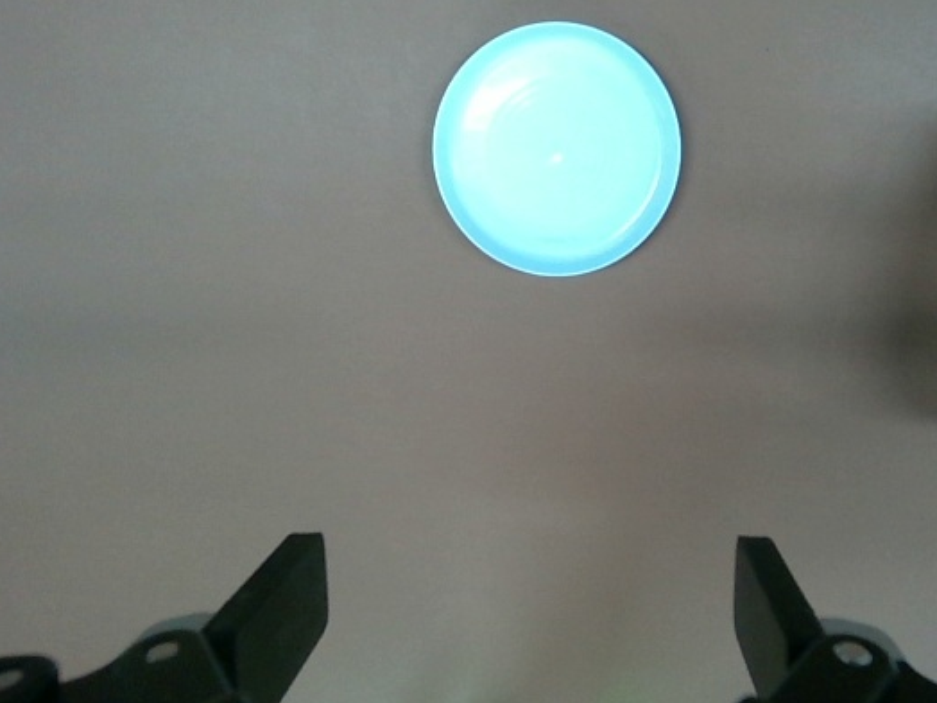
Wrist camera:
Is the blue plate at <556, 147> beyond where the jaws end up after a 20 centimeters advance along their pointing direction? Return a boolean.
true
Vertical misalignment, gripper frame, to the blue plate at <556, 147>: how much and which way? (in centimetres) No need to be exact.
15 centimeters up
